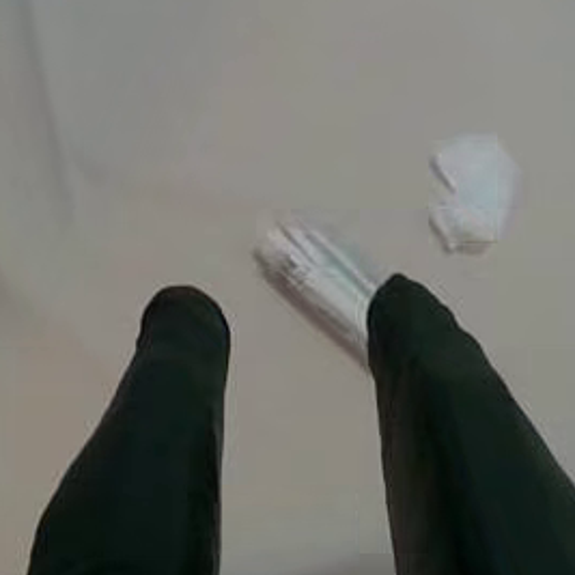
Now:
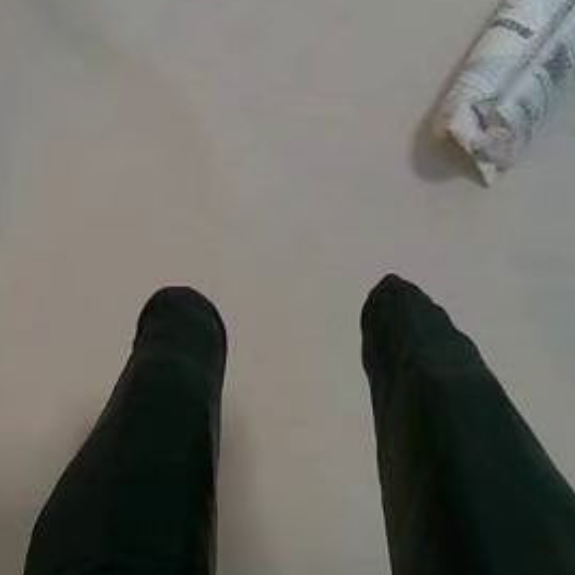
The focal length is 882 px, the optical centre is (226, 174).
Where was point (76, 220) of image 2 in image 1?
[38, 423]
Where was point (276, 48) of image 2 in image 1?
[137, 301]
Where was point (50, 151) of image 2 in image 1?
[13, 383]
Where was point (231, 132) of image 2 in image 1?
[119, 356]
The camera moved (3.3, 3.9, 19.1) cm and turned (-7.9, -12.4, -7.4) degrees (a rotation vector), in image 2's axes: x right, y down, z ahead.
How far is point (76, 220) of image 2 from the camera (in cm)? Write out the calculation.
Same point in image 1: (38, 423)
Lens distortion: small
Corrected for the turn = (38, 423) rotated by (7.9, 12.4, 7.4) degrees = (213, 279)
Disparity in x = 213 - 76 = 137 px
Pixels from centre = 213 - 226 = -13 px
Depth = (focal length × move right - pixels from centre × move ahead) / disparity = (882 × 3.3 - (-13) × 19.1) / 137 = (2910.6 - (-248.3)) / 137 = 3158.9 / 137 = 23.1 cm
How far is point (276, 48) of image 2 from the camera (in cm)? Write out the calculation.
Same point in image 1: (137, 301)
Lens distortion: small
Corrected for the turn = (137, 301) rotated by (7.9, 12.4, 7.4) degrees = (321, 178)
Disparity in y = 178 - 48 = 130 px
Pixels from centre = 178 - 174 = 4 px
Depth = (focal length × move down - pixels from centre × move ahead) / disparity = (882 × 3.9 - 4 × 19.1) / 130 = (3439.8 - 76.4) / 130 = 3363.4 / 130 = 25.9 cm
